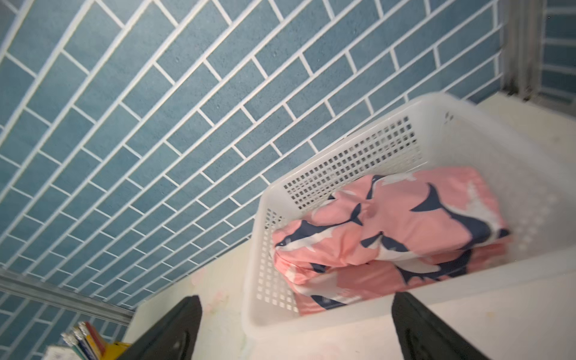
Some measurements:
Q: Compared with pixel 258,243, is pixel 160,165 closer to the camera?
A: no
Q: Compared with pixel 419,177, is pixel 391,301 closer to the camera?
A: yes
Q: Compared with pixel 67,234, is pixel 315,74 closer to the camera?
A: yes
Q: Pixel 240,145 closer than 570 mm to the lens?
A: yes
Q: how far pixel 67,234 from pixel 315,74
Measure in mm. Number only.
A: 675
